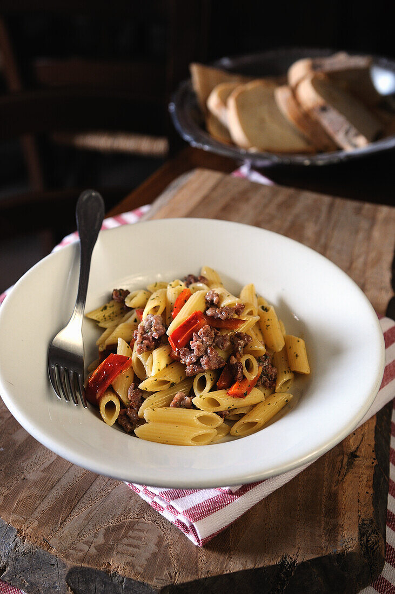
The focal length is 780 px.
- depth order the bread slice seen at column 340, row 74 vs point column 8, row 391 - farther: the bread slice seen at column 340, row 74
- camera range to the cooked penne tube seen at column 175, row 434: 50.9 cm
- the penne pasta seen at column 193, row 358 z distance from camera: 54.0 cm
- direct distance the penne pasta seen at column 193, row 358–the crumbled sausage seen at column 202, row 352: 0.8 cm
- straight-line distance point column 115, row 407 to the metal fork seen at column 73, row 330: 6.5 cm
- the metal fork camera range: 56.2 cm
